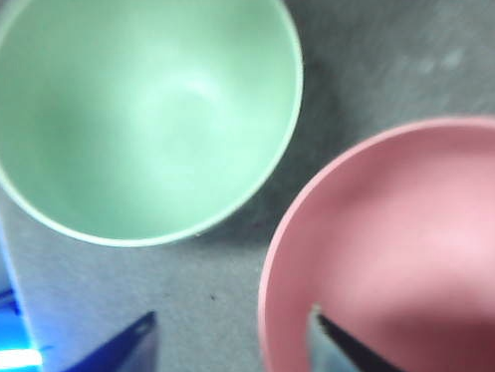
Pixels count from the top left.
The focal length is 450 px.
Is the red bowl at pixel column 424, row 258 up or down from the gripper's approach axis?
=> down
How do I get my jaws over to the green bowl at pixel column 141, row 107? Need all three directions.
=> 5.4 cm left, 4.7 cm up, 16.1 cm forward
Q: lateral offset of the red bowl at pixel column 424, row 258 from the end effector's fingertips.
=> 9.9 cm right
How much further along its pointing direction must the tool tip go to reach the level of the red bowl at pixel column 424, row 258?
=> approx. 9.7 cm
